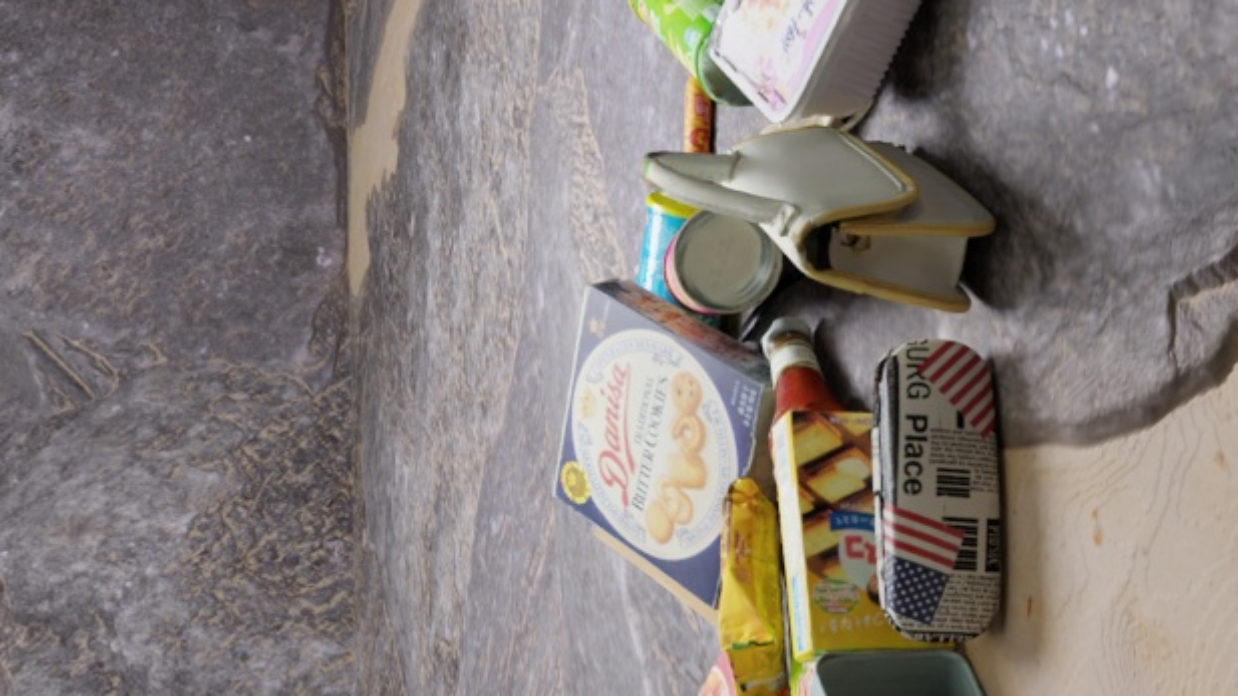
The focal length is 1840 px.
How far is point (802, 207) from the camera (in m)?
1.000
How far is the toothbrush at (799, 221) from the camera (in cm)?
117.7
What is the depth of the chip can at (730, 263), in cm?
124.4
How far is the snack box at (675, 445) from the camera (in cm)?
132.5
